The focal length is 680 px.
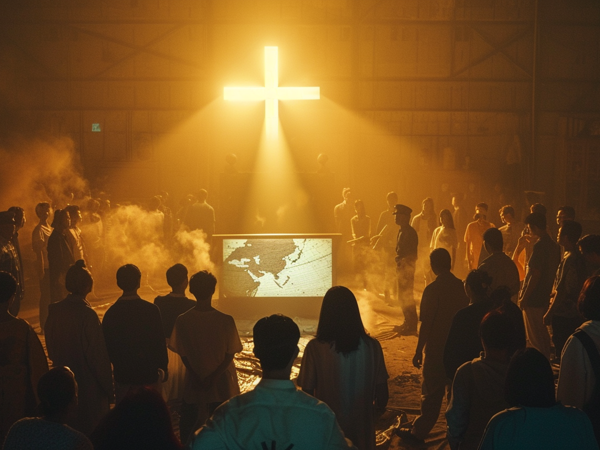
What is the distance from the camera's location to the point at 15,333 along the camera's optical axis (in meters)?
4.14

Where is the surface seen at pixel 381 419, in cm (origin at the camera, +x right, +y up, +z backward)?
(72, -173, -603)

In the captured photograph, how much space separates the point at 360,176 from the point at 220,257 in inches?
397

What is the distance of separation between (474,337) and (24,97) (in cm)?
1668

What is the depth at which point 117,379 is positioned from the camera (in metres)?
4.74

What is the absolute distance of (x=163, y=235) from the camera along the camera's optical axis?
14760 mm

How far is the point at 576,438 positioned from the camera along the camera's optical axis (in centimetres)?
276

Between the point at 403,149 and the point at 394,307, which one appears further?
the point at 403,149

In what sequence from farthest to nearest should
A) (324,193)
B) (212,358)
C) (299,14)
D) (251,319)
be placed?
(299,14) > (324,193) > (251,319) > (212,358)

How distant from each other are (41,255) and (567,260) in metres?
6.62

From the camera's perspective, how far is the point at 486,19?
18.6 metres

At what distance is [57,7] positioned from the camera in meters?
18.3

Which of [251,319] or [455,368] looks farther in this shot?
[251,319]

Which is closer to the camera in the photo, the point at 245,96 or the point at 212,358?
the point at 212,358

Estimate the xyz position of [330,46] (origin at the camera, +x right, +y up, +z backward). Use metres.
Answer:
(0.84, 4.91, -18.68)

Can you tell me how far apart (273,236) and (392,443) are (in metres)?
4.34

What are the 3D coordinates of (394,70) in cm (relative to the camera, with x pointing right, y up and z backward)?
(262, 427, -1888)

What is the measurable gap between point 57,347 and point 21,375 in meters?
0.47

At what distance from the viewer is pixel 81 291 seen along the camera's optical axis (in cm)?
467

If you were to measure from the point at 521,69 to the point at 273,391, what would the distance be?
17.9 metres

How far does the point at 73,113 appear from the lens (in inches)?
732

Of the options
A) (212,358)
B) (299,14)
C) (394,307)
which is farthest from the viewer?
(299,14)

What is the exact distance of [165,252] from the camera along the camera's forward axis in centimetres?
1440
